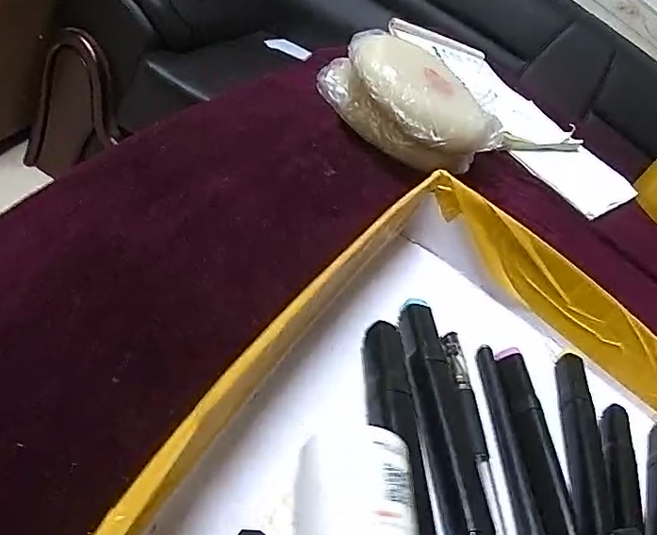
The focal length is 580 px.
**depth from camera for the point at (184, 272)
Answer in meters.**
Its depth is about 0.219 meters.

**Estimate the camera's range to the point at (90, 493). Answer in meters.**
0.144 meters from the camera.

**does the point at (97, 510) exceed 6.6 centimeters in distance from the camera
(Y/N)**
Y.

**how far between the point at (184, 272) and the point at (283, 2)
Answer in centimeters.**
Looks like 135.7 centimeters.

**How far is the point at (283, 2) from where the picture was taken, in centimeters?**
The depth is 138.9 centimeters.

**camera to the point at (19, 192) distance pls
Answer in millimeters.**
Maybe 1258 millimeters.

